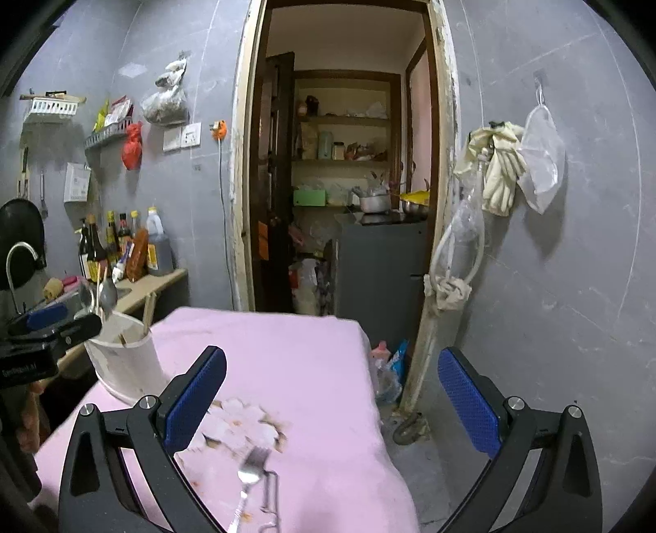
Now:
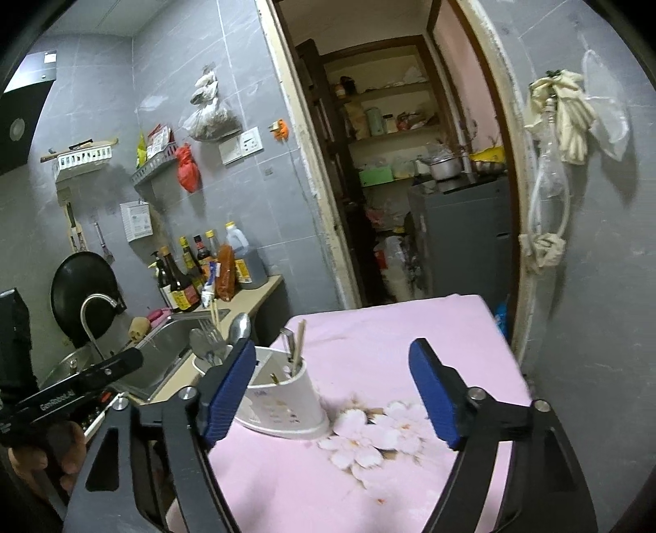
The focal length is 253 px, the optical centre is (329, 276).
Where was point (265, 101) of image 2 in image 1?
[216, 100]
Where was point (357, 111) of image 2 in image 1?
[311, 132]
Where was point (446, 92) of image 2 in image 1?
[402, 133]
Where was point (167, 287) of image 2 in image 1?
[85, 256]
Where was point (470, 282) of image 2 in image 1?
[376, 316]
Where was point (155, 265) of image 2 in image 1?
[80, 231]
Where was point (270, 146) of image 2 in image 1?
[206, 143]
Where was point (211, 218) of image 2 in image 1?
[139, 199]
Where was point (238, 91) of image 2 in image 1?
[198, 84]
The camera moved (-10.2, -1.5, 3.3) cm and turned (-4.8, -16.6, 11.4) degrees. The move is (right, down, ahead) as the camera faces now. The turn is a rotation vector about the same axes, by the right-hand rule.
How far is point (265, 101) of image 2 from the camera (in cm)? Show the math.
Match in image 1: (216, 100)
Lens distortion: too large to triangulate
Estimated depth ≈ 67.5 cm
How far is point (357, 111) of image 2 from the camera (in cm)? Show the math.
Match in image 1: (311, 132)
Lens distortion: too large to triangulate
Estimated depth ≈ 170.3 cm
